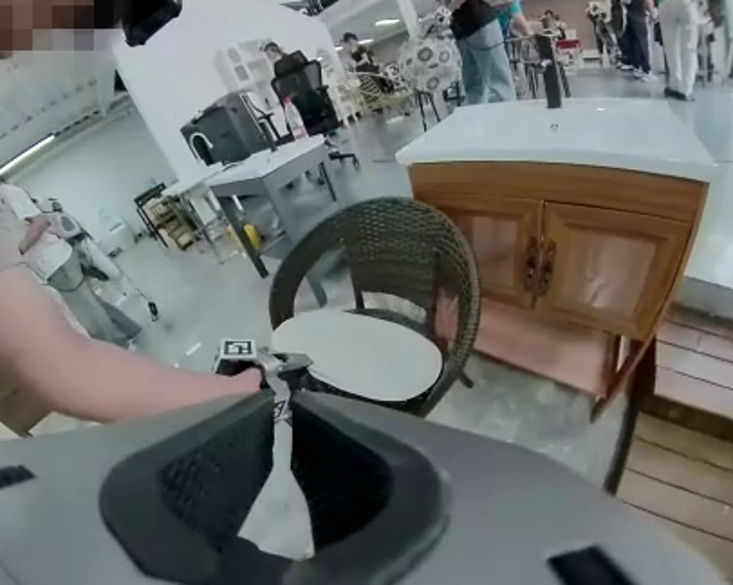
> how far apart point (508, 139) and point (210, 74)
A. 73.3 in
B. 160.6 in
B
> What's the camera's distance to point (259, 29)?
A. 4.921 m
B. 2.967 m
B
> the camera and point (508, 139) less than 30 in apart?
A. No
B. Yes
B
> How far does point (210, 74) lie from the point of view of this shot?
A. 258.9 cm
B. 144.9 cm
A
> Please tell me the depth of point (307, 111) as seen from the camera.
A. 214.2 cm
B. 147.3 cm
A
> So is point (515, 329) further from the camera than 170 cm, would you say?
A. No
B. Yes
A
